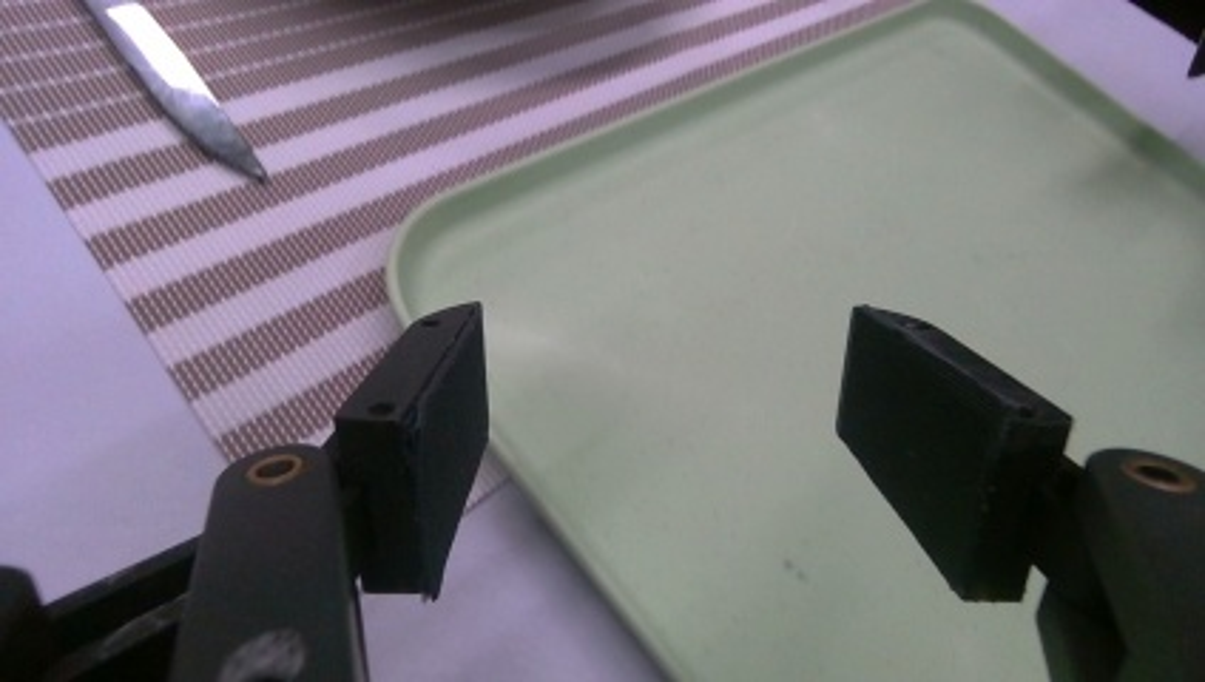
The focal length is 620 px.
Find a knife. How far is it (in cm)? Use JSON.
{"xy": [140, 38], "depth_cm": 19.4}
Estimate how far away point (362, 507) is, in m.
0.072
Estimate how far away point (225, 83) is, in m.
0.198
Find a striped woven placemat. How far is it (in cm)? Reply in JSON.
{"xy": [387, 95], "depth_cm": 21.4}
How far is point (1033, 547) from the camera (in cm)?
7.4
